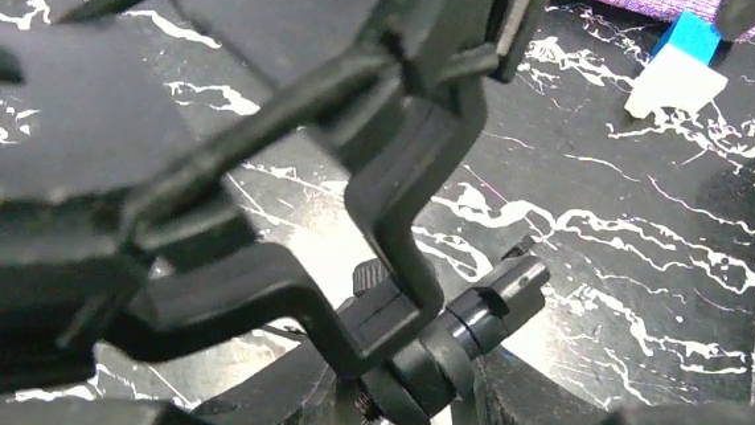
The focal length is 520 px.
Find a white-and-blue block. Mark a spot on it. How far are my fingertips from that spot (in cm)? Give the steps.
Where the fingertips would meet: pixel (406, 312), depth: about 14.9 cm
White-and-blue block: pixel (677, 80), depth: about 34.8 cm
Ahead = object depth - fingertip depth = 34.8 - 14.9 = 19.9 cm
Right of the fingertips: about 18.1 cm
Down from the fingertips: about -13.3 cm
Straight-line distance = sqrt(ahead^2 + right^2 + down^2) = sqrt(19.9^2 + 18.1^2 + (-13.3)^2) = 30.0 cm
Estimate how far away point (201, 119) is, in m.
0.317
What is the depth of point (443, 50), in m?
0.061
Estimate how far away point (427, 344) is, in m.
0.109
